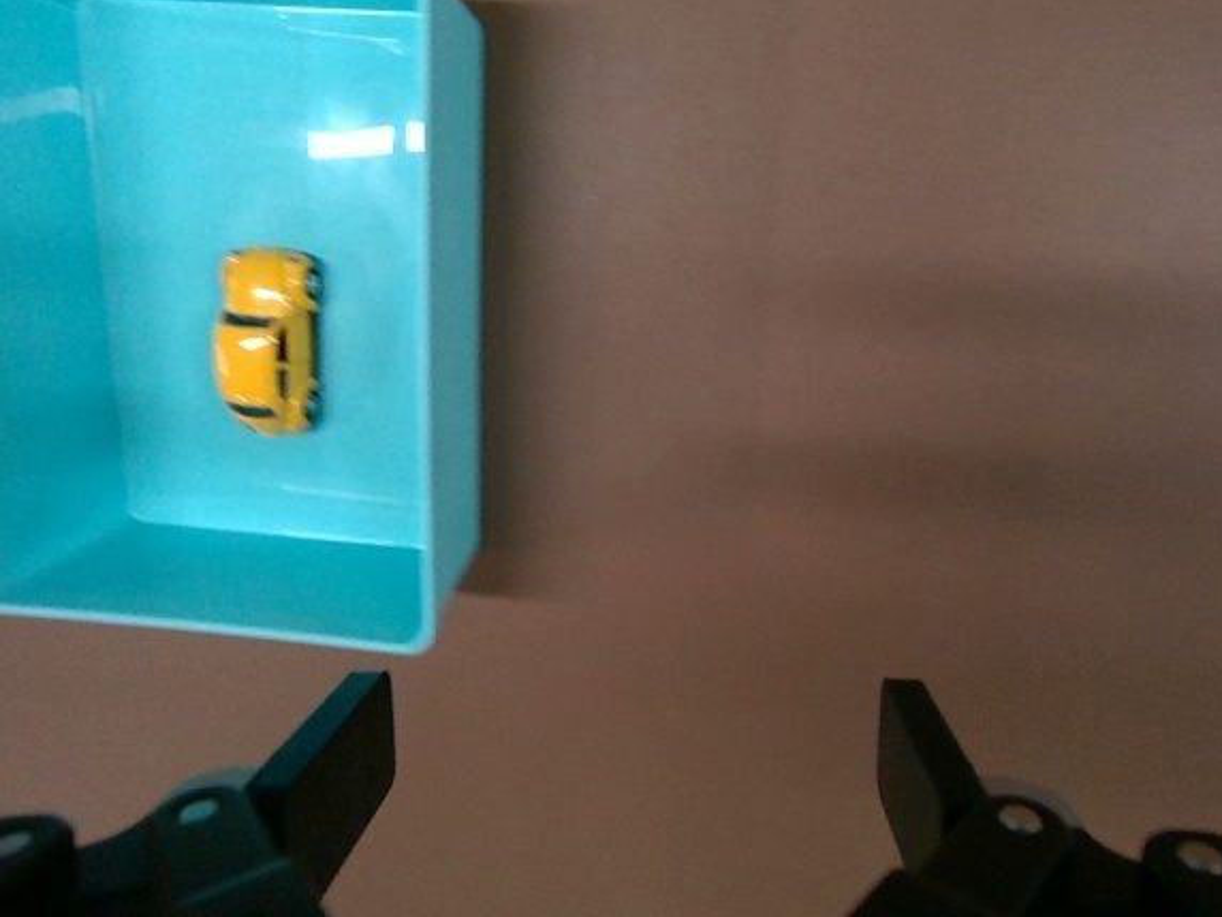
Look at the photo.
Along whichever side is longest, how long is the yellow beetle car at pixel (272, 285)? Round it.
10 cm end to end.
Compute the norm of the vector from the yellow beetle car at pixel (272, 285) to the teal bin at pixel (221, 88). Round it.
Approximately 11 cm.
